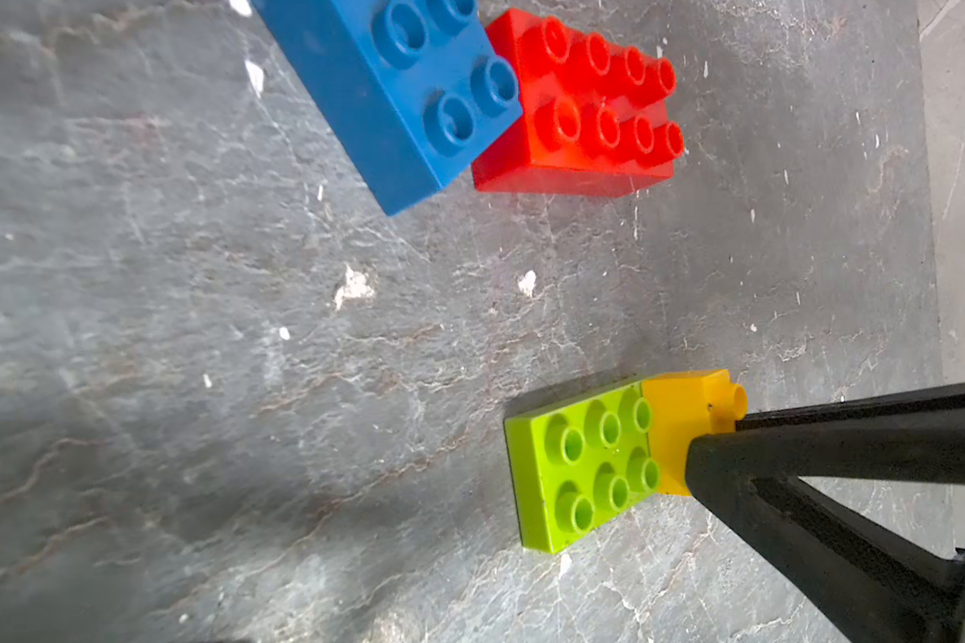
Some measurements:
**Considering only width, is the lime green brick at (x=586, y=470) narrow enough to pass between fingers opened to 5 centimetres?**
yes

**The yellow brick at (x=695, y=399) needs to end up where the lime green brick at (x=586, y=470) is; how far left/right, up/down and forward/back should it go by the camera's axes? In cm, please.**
3.0 left / 1.7 down / 0.5 back

